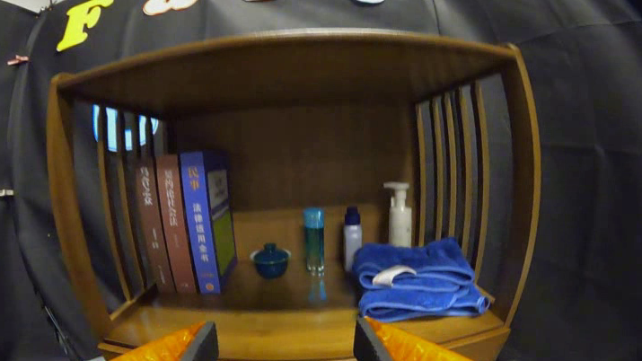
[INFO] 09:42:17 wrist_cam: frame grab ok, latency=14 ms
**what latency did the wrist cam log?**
The wrist cam logged a latency of 14 ms.

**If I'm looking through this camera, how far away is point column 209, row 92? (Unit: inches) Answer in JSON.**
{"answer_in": 15.3}

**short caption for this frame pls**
Wooden shelf with assorted household items

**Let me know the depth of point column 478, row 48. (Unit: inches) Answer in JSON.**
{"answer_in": 9.8}

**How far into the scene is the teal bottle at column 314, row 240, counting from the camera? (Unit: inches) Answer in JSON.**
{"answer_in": 19.9}

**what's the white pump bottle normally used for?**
It's normally used to dispense a liquid such as lotion or soap by pressing the pump.

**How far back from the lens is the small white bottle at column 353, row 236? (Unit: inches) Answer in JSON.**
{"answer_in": 19.6}

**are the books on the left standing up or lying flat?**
Standing upright

